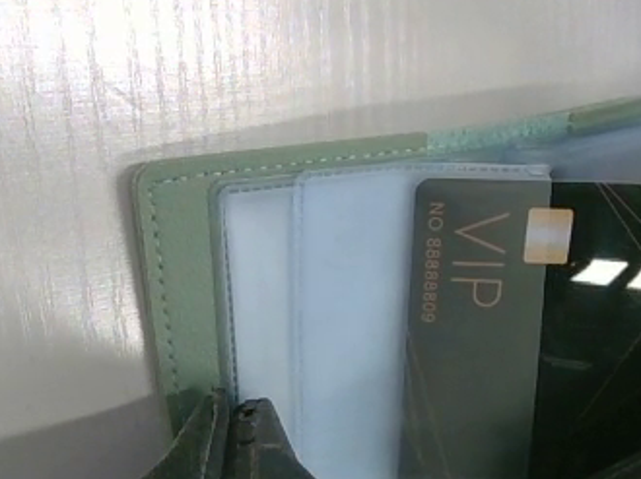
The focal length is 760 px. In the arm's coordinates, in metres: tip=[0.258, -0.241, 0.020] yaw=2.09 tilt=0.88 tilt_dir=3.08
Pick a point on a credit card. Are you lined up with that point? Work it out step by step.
Credit card: at (486, 233)
Spot straight below the gripper: (225, 408)
Offset right in the picture ≈ 0.047 m
Offset up in the picture ≈ 0.034 m
Picture right, in the arm's axes = (cos(yaw), sin(yaw)) = (cos(2.09), sin(2.09)) = (-0.496, 0.868)
Picture up, in the arm's axes = (-sin(yaw), cos(yaw)) = (-0.868, -0.496)
Move = offset right × picture right + offset up × picture up = 0.047 × (-0.496, 0.868) + 0.034 × (-0.868, -0.496) = (-0.053, 0.024) m
New position = tip + move = (0.258, -0.241) + (-0.053, 0.024) = (0.205, -0.217) m
Length of the move = √((-0.053)² + 0.024²) = 0.058 m
Lined up (within 0.02 m)? 0.058 ≥ 0.02, so no
